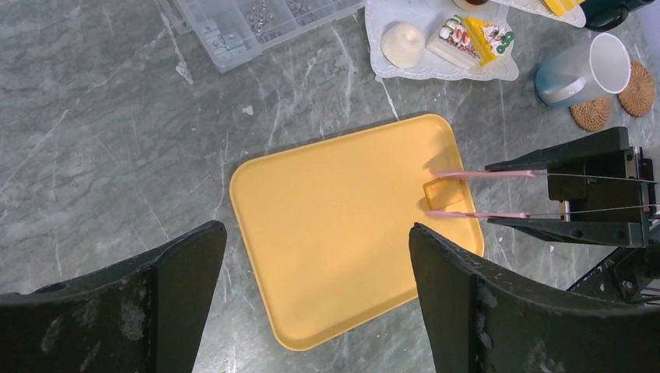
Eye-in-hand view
Input: What distance along the pointing axis separates the jaws from the yellow tray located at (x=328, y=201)?
Output: 16.4 cm
